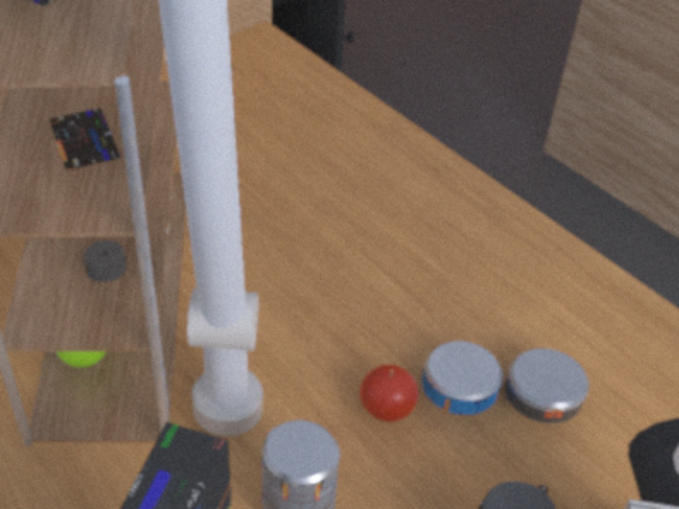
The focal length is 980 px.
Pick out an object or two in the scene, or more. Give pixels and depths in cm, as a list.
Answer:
- gear (105, 260): 100.4 cm

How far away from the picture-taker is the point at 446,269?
128.3cm

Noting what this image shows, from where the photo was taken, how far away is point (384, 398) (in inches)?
42.00

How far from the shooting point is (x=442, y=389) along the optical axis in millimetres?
1100

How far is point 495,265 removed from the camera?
1.292m

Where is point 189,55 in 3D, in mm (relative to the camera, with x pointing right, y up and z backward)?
(-104, 139, -682)

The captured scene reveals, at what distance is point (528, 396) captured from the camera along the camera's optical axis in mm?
1100

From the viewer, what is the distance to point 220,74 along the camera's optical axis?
708 mm

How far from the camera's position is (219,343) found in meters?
0.977

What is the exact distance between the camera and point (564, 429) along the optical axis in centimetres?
111.4
